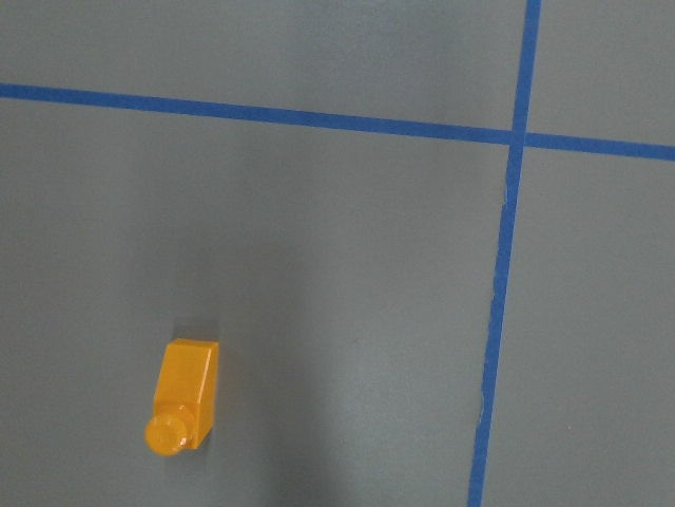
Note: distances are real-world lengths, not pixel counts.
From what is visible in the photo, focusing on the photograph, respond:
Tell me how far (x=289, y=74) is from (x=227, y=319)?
17.9cm

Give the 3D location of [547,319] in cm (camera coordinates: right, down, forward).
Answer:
(15.0, 4.8, 34.9)

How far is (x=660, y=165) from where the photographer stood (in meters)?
0.343

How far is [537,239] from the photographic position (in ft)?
1.136

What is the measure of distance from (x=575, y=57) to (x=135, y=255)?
0.340 metres

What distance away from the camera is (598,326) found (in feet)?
1.144

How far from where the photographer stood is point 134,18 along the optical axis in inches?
13.43

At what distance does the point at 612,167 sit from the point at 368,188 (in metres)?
0.172

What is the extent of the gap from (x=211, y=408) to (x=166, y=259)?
0.364 feet

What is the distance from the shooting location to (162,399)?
31.9 cm

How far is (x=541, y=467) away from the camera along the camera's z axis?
0.354 meters

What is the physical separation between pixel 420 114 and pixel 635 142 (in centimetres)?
15.3

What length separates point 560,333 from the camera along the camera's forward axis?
1.146 feet

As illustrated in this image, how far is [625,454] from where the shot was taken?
353 millimetres

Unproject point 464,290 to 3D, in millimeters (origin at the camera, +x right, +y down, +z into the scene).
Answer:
(90, 28, 349)

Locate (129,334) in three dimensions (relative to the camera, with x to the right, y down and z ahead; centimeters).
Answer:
(-15.1, 5.9, 35.2)

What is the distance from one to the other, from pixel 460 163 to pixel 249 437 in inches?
9.81

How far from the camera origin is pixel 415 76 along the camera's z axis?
34.1 cm
